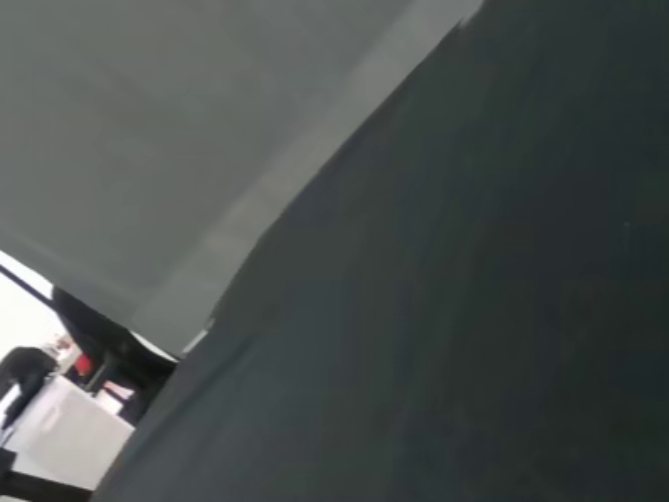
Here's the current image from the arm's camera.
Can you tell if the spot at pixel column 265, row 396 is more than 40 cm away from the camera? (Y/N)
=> Y
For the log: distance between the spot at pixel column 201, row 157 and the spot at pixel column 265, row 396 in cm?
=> ~95.1 cm
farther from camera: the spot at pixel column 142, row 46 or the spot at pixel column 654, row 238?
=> the spot at pixel column 142, row 46
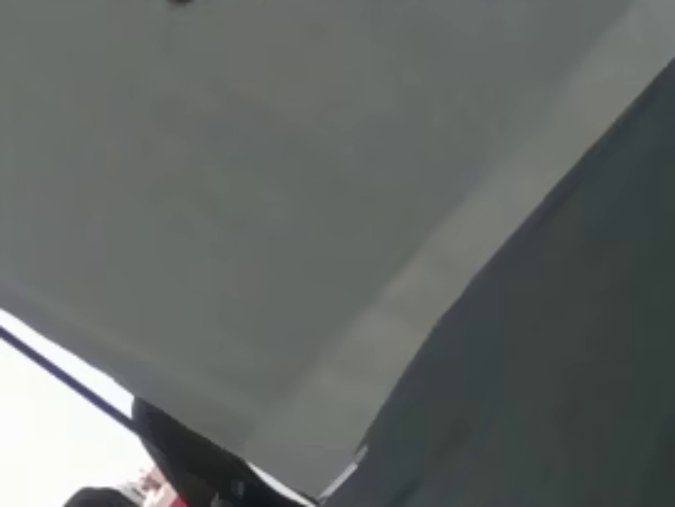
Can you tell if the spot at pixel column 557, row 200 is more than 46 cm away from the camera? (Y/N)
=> Y
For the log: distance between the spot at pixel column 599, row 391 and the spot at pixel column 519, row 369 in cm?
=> ~14.9 cm
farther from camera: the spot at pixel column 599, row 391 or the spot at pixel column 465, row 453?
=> the spot at pixel column 465, row 453
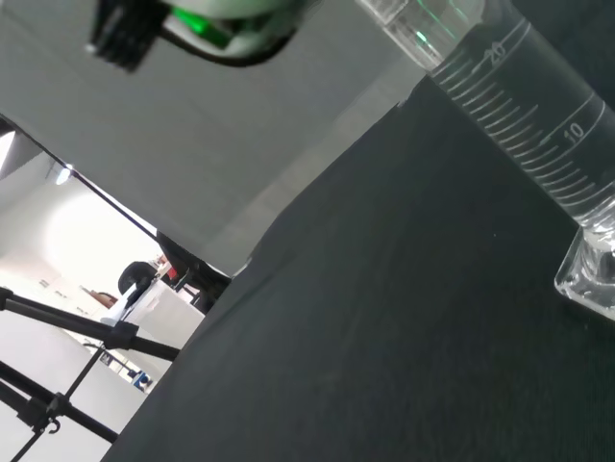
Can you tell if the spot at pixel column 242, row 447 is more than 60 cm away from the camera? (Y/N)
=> N
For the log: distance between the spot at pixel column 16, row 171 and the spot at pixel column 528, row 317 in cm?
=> ~769.2 cm
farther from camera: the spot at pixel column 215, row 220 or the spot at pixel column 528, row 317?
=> the spot at pixel column 215, row 220
